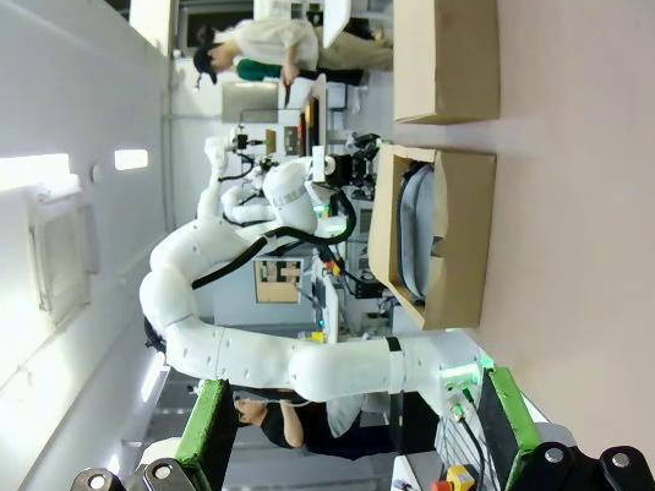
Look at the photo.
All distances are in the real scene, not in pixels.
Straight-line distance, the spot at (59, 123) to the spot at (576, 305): 3.2m.
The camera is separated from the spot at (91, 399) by 2.9m.
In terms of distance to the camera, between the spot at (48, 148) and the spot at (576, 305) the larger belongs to the spot at (48, 148).
